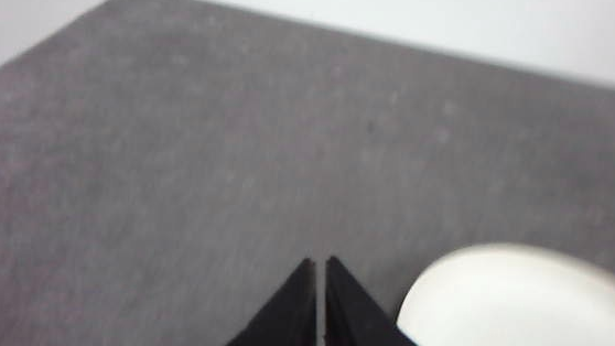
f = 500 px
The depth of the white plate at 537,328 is 32 centimetres.
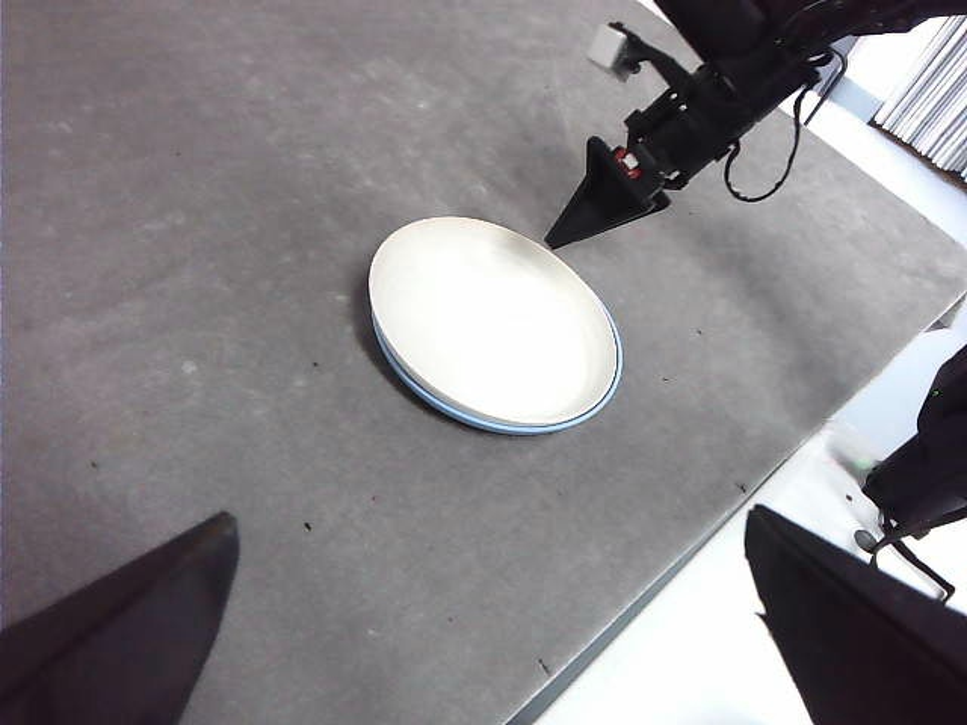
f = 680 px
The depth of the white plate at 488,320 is 54 centimetres.
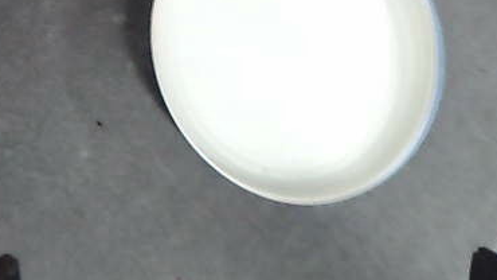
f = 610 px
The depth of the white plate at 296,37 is 41 centimetres.
